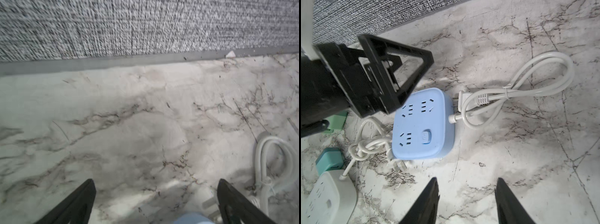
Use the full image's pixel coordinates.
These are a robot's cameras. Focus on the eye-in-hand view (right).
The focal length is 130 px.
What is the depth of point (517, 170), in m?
0.155
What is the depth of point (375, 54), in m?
0.126
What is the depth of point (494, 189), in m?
0.160
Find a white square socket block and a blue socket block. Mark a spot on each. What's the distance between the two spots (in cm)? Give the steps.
White square socket block: pixel (327, 200), depth ≈ 22.8 cm
Blue socket block: pixel (424, 124), depth ≈ 18.5 cm
Offset across the image ≈ 22.5 cm
Depth offset = 22.8 − 18.5 = 4.3 cm
Straight-line distance = √(offset across the image² + depth offset²) = √(22.5² + 4.3²) = 22.9 cm
